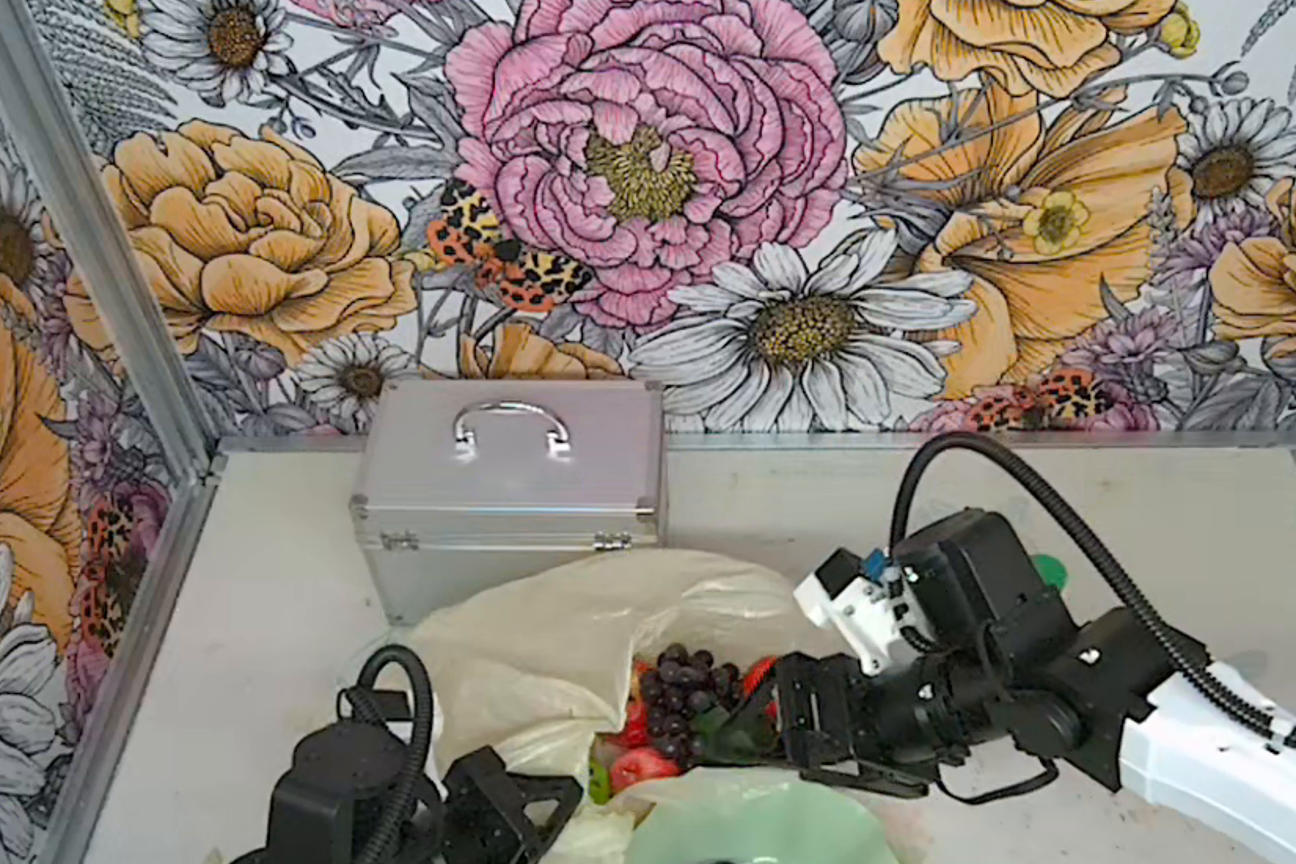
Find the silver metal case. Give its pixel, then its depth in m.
(462, 484), 1.009 m
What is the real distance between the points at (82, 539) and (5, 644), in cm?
14.5
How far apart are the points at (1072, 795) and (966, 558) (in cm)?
44.8
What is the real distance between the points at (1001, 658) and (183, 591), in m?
0.821
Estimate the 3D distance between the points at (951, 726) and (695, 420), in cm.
66.9
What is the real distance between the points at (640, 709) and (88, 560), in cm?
53.8
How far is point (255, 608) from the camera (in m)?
1.109
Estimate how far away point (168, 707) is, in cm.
104.2
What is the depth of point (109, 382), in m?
1.127
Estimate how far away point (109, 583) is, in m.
1.119
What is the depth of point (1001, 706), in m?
0.625
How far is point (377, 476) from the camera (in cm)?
100.7
